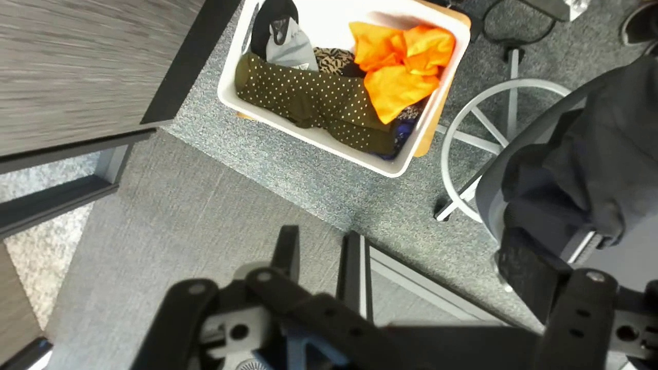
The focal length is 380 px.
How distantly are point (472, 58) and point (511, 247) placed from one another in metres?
1.516

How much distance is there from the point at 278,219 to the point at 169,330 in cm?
167.4

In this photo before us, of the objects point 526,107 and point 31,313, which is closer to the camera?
point 526,107

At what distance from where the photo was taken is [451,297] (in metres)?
1.676

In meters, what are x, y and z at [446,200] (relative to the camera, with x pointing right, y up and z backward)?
(0.508, -0.059, -1.643)

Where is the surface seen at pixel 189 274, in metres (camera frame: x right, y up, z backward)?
(-0.698, -0.434, -1.869)

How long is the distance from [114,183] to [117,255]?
0.384 m

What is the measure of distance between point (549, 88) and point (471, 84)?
0.327m

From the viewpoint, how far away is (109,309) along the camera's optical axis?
6.488 feet

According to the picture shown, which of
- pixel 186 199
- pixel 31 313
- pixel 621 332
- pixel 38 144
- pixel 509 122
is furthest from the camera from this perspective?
pixel 31 313

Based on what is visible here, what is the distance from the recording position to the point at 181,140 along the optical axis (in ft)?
5.569

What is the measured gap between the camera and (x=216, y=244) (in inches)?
71.35

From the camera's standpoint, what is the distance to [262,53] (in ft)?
2.496

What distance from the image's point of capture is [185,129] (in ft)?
5.515

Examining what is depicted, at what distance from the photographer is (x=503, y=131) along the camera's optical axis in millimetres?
1361

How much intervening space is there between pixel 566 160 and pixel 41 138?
109.1 centimetres

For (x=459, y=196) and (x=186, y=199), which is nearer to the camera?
(x=459, y=196)

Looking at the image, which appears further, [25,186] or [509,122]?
[25,186]

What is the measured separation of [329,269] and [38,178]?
58.14 inches

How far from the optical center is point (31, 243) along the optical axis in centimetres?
193.2

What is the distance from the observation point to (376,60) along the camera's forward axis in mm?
758

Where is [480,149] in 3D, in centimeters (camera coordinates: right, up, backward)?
(61.9, 15.4, -155.0)

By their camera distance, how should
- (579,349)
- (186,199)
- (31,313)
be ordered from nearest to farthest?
1. (579,349)
2. (186,199)
3. (31,313)
